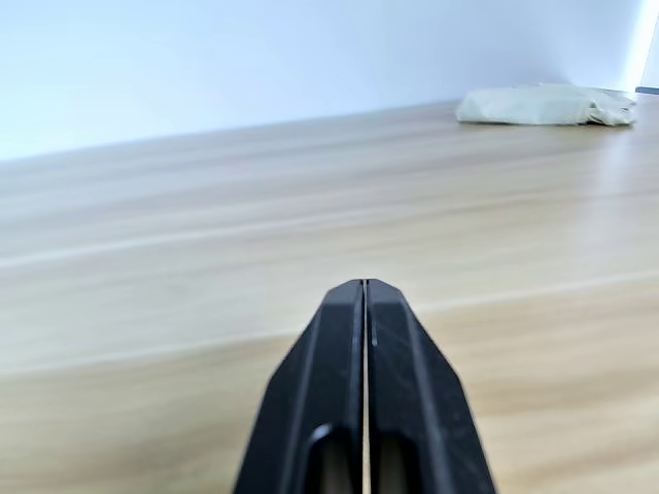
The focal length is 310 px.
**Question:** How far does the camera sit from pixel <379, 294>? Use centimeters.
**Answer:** 7.9 centimeters.

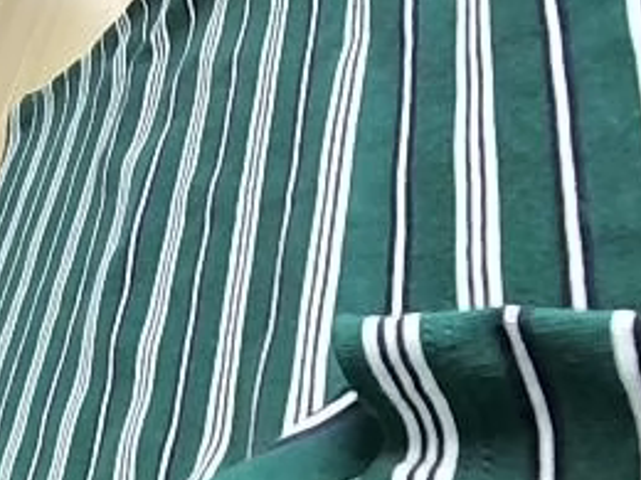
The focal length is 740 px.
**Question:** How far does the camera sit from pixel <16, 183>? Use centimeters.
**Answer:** 37.3 centimeters.

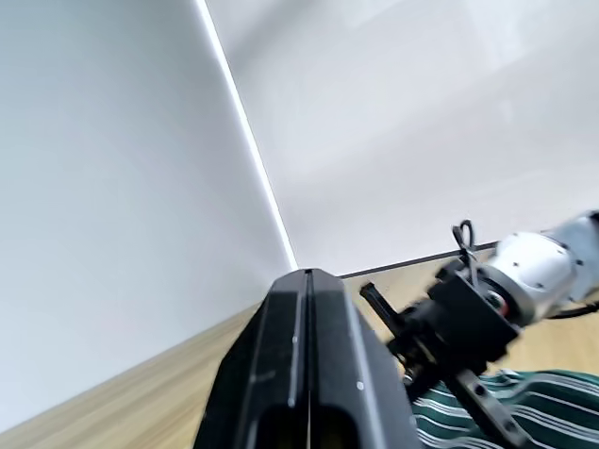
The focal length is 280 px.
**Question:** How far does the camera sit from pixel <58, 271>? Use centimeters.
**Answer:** 61.1 centimeters.

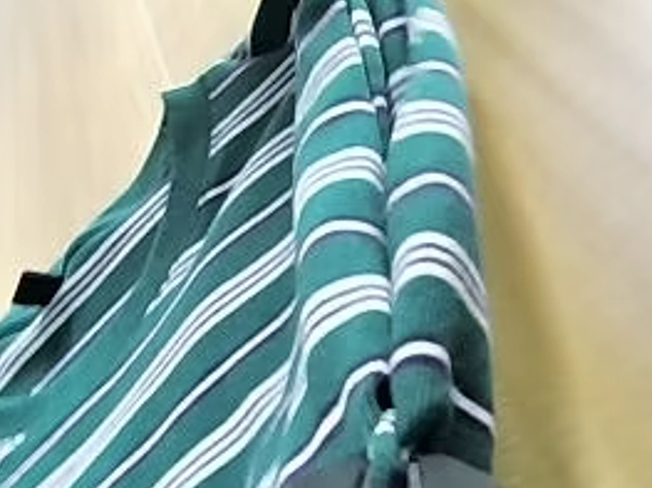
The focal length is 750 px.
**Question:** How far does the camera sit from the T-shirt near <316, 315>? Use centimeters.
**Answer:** 12.8 centimeters.

